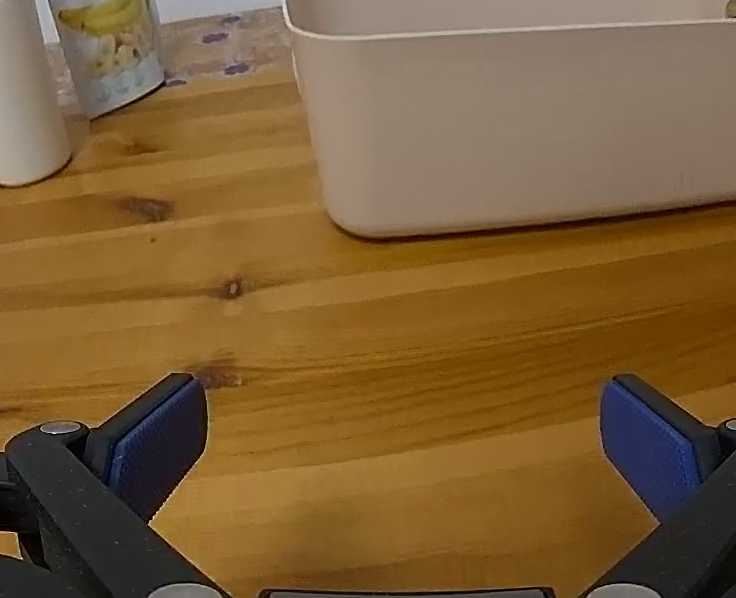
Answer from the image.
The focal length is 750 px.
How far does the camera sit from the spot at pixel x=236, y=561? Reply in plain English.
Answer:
In camera coordinates, the spot at pixel x=236, y=561 has a depth of 25 cm.
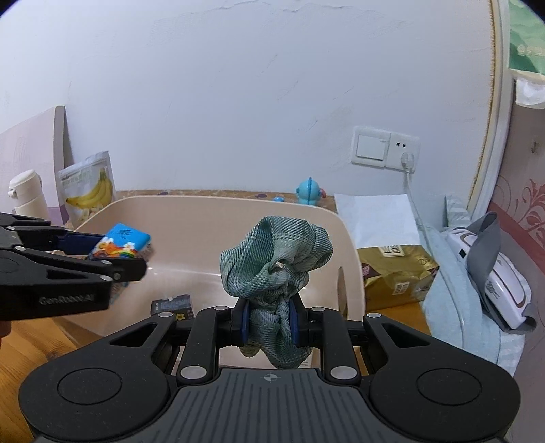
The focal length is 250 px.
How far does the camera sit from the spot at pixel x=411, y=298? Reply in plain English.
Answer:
In camera coordinates, the spot at pixel x=411, y=298 has a depth of 30 cm.
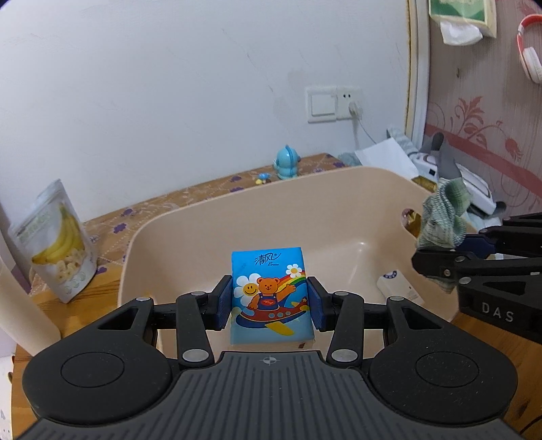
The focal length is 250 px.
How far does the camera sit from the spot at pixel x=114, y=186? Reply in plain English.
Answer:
In camera coordinates, the spot at pixel x=114, y=186 has a depth of 46 cm.
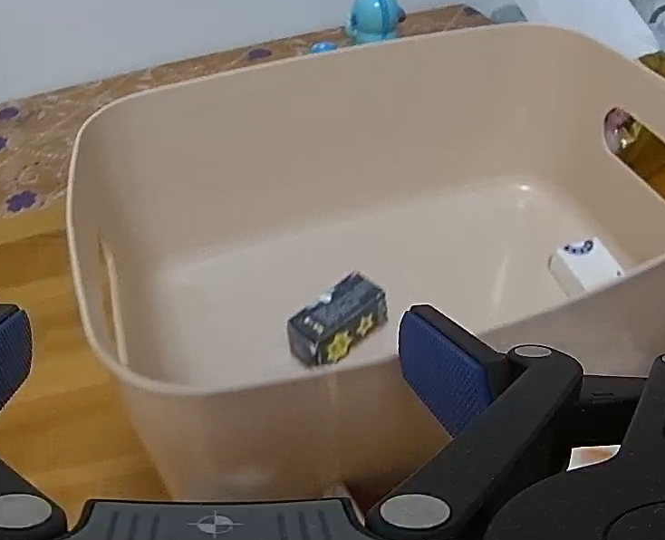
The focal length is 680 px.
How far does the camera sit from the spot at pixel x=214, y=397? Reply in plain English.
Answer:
In camera coordinates, the spot at pixel x=214, y=397 has a depth of 19 cm.
